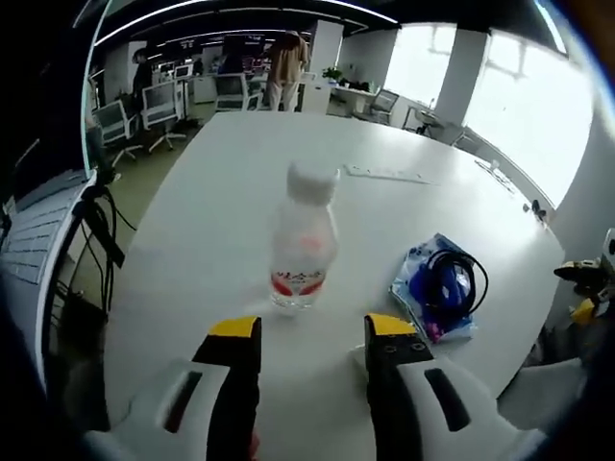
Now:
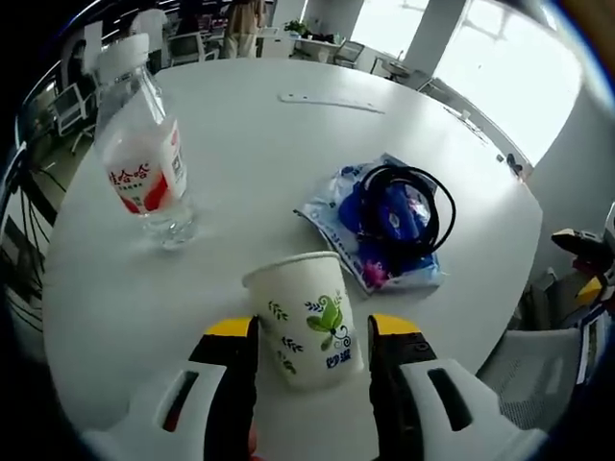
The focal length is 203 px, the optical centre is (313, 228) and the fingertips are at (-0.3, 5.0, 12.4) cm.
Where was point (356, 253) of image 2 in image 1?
[421, 317]
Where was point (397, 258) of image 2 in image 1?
[446, 319]
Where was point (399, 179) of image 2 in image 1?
[451, 261]
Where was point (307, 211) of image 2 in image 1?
[395, 290]
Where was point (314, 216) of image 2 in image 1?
[399, 294]
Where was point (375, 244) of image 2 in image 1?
[432, 310]
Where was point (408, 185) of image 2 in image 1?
[457, 265]
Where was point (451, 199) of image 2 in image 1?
[484, 272]
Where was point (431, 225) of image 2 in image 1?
[470, 295]
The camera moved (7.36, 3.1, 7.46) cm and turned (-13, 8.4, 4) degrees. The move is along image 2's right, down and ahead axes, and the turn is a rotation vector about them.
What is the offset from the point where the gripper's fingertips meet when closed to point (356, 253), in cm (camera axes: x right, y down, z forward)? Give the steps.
In image 1: (421, 317)
Lens distortion: too large to triangulate
Depth by eye ≈ 19.1 cm
Right of the camera = (x - centre x) × depth / focal length = (356 - 313) × 19.1 / 203 = 4.0 cm
Down from the camera = (y - centre y) × depth / focal length = (253 - 228) × 19.1 / 203 = 2.4 cm
Offset = (right, down, depth) - fingertips = (4.0, 2.4, 19.1) - (-0.3, 5.0, 12.4) = (4.3, -2.6, 6.7) cm
Is that point where the fingertips would close? no
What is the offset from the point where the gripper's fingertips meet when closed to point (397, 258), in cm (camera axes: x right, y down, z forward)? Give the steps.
In image 1: (446, 319)
Lens distortion: too large to triangulate
Depth by eye ≈ 18.7 cm
Right of the camera ≈ 8.3 cm
Down from the camera ≈ 3.0 cm
Offset = (right, down, depth) - fingertips = (8.3, 3.0, 18.7) - (-0.3, 5.0, 12.4) = (8.6, -2.0, 6.3) cm
Is that point where the fingertips would close? no
